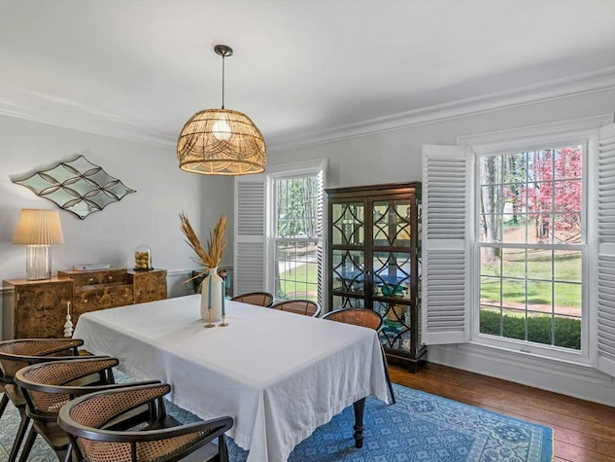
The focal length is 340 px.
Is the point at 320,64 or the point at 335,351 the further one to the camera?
the point at 320,64

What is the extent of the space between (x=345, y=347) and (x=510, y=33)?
226cm

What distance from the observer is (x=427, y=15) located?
6.64ft

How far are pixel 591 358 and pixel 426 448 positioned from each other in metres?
1.76

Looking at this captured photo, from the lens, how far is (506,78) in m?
2.88

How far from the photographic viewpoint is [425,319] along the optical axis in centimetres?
346

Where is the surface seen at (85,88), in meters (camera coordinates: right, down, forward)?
(-2.00, -1.29, 3.09)

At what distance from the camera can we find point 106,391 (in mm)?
1532

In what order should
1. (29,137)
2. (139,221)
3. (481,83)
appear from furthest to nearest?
(139,221) → (29,137) → (481,83)

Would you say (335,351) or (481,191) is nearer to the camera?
(335,351)

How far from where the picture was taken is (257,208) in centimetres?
508

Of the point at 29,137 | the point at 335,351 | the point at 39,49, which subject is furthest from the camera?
the point at 29,137

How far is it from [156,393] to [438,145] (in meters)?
3.24

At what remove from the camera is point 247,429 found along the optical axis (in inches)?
57.1

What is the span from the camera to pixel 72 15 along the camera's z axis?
203cm

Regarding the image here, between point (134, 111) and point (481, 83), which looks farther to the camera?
point (134, 111)

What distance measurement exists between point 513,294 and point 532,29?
2.29 metres

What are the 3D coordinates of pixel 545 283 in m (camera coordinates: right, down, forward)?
(2.20, 0.49, 3.18)

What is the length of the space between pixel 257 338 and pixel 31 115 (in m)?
3.45

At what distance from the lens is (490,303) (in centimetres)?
347

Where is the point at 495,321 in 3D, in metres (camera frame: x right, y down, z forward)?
(1.88, 0.91, 3.45)

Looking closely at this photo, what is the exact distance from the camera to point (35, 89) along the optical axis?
10.2ft

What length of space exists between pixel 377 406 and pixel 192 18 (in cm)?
302
